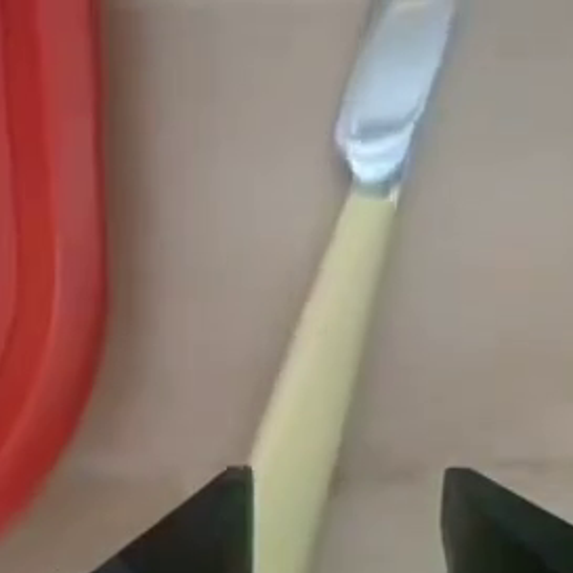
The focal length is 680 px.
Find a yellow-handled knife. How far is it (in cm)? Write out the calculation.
Position in the image: (296, 450)
Edge pixels: (286, 359), (355, 378)
Apparent size = √((355 - 286)² + (378 - 359)²) = 72 px
Actual size ≈ 1.4 cm
Depth = focal length · actual size / apparent size = 680 · 1.4 / 72 = 13.2 cm
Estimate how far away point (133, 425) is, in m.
0.140
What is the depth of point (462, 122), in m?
0.132
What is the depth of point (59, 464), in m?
0.141
